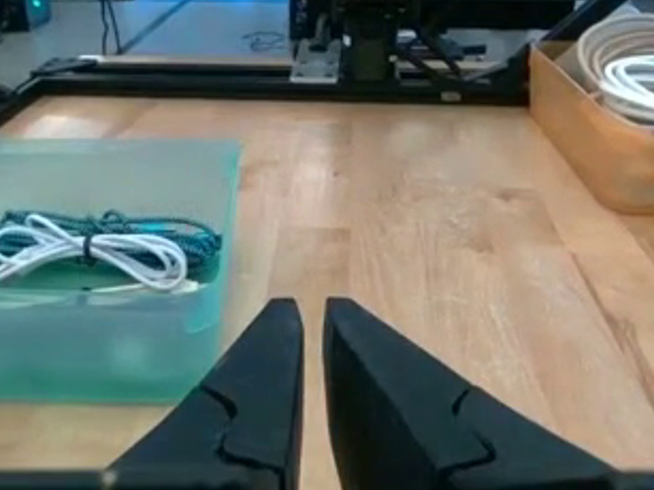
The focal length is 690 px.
(1) Who's farther from the camera here, the spot at [420, 461] or the spot at [337, 482]?
Solution: spot at [337, 482]
(2) Please tell me whether the spot at [258, 260] or the spot at [3, 303] is farther from the camera.
Solution: spot at [258, 260]
(3) Which is the far one, the spot at [297, 235] or the spot at [512, 420]?
Solution: spot at [297, 235]
(4) Camera distance of the spot at [520, 148] (cm)? Number only.
Solution: 62.9
